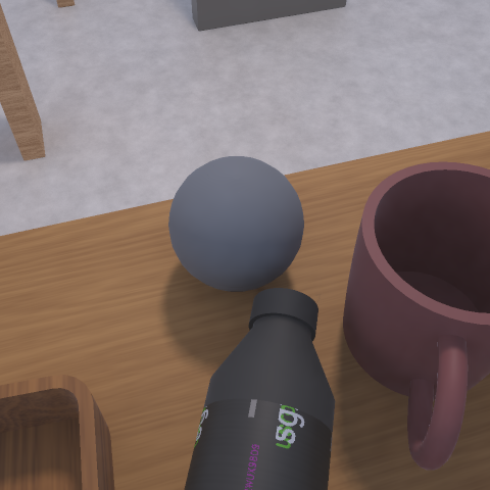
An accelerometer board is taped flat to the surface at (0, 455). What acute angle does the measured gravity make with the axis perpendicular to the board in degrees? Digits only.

0

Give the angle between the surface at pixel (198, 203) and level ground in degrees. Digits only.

37

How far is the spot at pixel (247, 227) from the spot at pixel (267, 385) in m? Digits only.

0.07

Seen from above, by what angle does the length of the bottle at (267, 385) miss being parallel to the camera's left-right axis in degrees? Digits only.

80

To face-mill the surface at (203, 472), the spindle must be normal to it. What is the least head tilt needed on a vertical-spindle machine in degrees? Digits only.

47

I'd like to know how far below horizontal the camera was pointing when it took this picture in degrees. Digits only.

52

